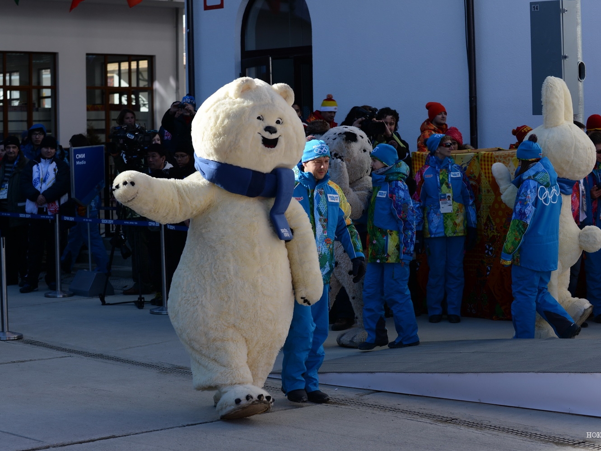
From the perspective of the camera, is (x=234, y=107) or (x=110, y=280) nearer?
(x=234, y=107)

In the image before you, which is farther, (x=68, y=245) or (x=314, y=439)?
(x=68, y=245)

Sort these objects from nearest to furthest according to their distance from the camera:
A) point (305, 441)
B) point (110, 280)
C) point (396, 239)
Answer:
point (305, 441) → point (396, 239) → point (110, 280)

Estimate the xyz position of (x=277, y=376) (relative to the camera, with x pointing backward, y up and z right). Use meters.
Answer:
(-6.38, -1.16, -0.17)

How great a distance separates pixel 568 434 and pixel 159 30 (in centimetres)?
1763

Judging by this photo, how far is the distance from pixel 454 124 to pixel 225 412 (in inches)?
278

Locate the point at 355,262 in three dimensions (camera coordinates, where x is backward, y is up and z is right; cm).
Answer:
(-587, -26, 39)

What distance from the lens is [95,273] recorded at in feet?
34.9

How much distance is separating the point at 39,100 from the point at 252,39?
797 cm

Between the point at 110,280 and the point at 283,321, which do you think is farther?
the point at 110,280

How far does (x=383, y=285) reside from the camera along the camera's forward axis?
285 inches

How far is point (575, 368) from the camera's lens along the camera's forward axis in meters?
5.18

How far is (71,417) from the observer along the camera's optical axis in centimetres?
497

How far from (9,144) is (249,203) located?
771 centimetres

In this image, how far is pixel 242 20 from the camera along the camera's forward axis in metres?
13.5

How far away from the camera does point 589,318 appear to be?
854cm

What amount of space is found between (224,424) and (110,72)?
16.7 meters

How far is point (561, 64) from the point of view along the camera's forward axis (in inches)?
294

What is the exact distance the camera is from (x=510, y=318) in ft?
28.0

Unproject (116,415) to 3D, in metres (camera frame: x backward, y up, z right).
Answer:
(-5.03, -1.15, -1.11)

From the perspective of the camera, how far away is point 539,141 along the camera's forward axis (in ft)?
23.8

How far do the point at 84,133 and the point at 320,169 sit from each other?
14.7 metres

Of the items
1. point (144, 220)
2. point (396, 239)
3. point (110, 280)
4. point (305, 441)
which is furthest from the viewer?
point (110, 280)
